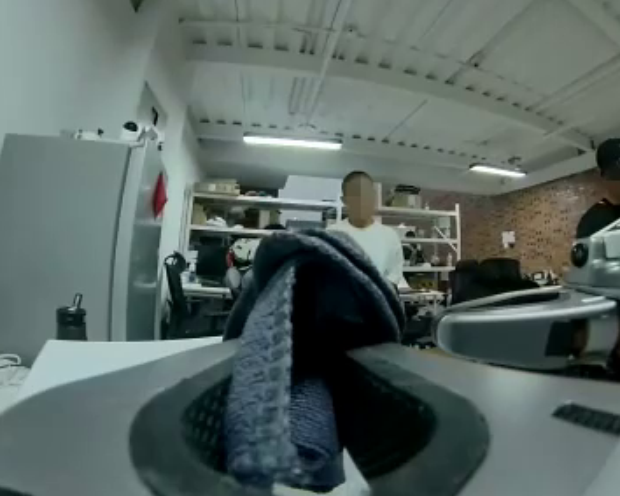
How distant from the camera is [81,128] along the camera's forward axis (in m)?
1.02

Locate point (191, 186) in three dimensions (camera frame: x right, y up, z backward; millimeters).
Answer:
(-1505, 755, -3108)

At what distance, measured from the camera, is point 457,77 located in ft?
6.83

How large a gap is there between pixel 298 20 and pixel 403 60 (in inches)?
40.24

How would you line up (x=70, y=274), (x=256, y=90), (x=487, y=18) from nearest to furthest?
1. (x=70, y=274)
2. (x=487, y=18)
3. (x=256, y=90)

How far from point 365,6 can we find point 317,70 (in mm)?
685

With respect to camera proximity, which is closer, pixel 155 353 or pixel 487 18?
pixel 155 353

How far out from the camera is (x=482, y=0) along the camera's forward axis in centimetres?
116.5

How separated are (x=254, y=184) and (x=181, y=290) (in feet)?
8.82

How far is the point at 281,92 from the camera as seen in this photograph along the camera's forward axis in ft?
8.39

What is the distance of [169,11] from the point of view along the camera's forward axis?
1254mm

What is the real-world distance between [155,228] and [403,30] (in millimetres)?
2213

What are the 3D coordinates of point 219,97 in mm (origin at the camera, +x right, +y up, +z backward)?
(-1052, 1734, -2656)

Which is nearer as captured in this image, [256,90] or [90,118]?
[90,118]

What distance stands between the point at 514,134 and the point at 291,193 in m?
3.40

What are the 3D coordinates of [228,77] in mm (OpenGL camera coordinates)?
(-838, 1731, -2294)

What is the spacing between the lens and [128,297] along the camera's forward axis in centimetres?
71.1

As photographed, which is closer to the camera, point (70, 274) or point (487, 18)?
point (70, 274)

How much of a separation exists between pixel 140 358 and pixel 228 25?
2269mm

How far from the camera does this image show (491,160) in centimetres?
392.0

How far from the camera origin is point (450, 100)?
221.0 centimetres

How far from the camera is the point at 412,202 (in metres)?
3.73

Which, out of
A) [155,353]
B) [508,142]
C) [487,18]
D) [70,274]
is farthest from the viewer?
[508,142]
